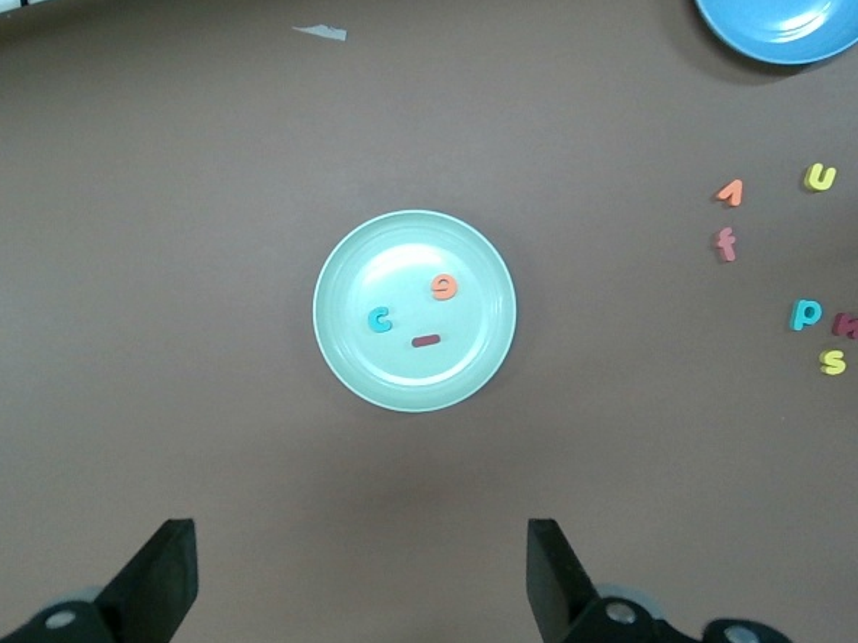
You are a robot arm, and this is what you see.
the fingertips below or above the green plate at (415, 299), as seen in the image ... Below
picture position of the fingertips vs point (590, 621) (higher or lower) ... Higher
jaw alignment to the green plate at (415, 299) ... Right 2.6 cm and up 4.7 cm
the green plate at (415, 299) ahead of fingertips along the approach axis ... 40.7 cm
